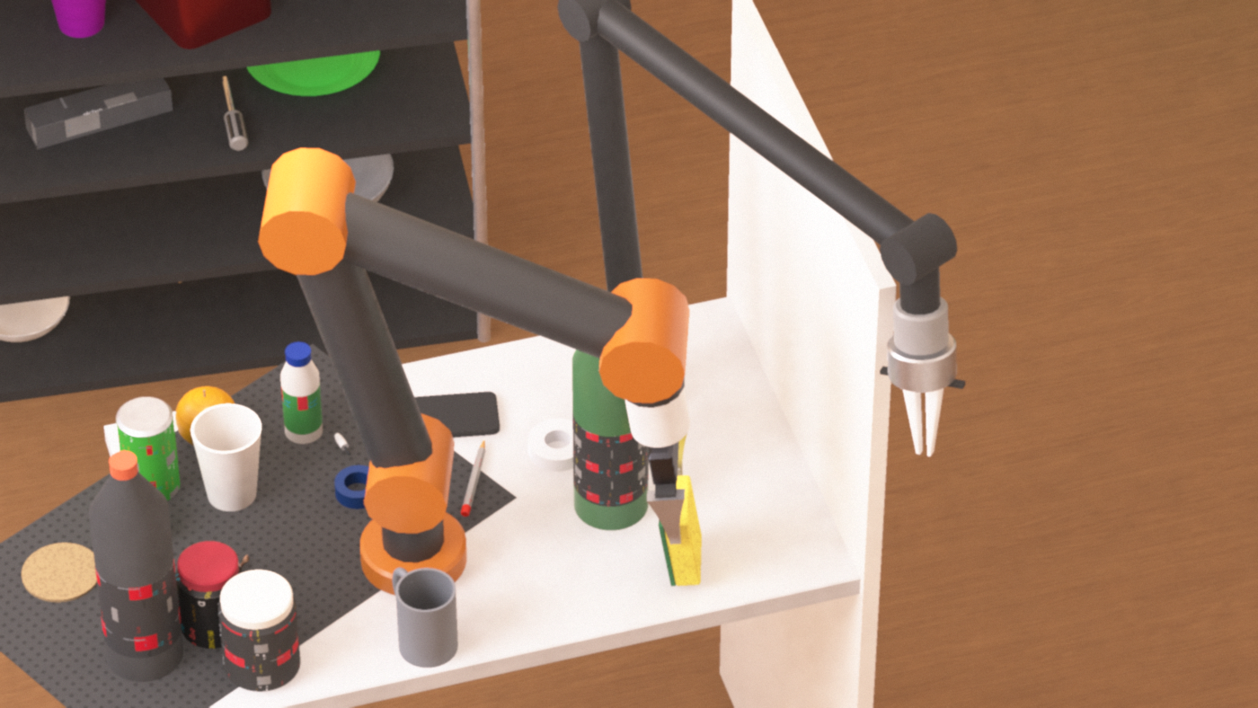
Question: Checking: how far is the jar at 259,631 from my camera right now? Roughly is fine.
Answer: Somewhere near 16 feet.

Question: Work out how much farther the surface at 1085,323 lies from the camera than the surface at 137,639 does. Roughly is fine.
Answer: Roughly 5 feet.

Question: Compared with the surface at 411,571, is the surface at 643,645 farther from the camera? Yes or no?
Answer: yes

Question: quick q: the coaster at 59,572 under 12 feet from the cam? Yes or no?
Answer: no

